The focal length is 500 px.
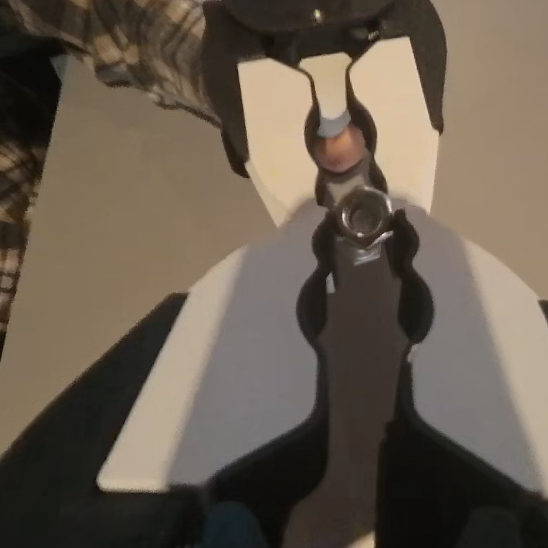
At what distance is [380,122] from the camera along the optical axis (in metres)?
0.179

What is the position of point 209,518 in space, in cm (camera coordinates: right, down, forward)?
(-0.6, 2.9, 6.3)

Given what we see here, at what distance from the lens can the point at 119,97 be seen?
1.245 feet

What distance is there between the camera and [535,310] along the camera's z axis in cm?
8.5

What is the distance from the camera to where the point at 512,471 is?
0.062 meters

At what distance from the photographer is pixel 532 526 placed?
0.190ft

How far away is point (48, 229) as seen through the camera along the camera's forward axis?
14.43 inches

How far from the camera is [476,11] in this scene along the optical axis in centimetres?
33.3

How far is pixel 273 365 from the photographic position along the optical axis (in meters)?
0.081

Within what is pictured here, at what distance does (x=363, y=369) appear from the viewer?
0.296 meters
